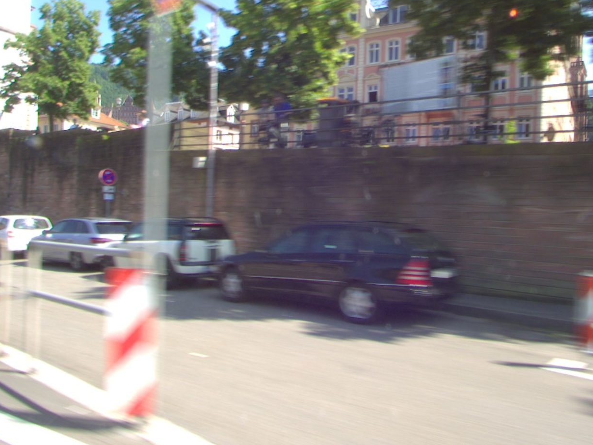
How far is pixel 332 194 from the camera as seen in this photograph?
36.0 feet

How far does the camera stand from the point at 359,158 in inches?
412

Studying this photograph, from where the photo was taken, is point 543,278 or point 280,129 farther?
point 280,129

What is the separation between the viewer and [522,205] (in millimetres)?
8093

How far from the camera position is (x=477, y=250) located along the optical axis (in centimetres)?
863

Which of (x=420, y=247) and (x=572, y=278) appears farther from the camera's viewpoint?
(x=572, y=278)

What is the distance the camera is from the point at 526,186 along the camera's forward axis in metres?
8.06

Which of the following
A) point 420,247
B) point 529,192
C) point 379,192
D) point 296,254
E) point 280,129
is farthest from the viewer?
point 280,129

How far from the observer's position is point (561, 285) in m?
7.65

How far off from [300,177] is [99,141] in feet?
37.5

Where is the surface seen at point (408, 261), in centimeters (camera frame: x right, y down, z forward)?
(154, 51, 639)

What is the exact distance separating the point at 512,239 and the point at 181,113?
6513 centimetres

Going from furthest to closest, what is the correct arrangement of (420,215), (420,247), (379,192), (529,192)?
(379,192)
(420,215)
(529,192)
(420,247)

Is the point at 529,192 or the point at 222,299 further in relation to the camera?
the point at 222,299

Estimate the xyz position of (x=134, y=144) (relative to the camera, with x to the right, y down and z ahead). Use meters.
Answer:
(-5.97, -2.76, 17.88)

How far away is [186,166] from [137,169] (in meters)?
3.74

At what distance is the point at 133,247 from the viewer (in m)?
11.0

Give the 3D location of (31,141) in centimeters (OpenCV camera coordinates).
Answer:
(-1275, -379, 2366)

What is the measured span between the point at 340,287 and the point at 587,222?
421 cm

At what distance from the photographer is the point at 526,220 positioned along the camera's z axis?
805 cm

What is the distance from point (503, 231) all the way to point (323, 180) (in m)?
4.34

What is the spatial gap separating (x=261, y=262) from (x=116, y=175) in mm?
12254

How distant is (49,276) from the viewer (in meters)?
12.2
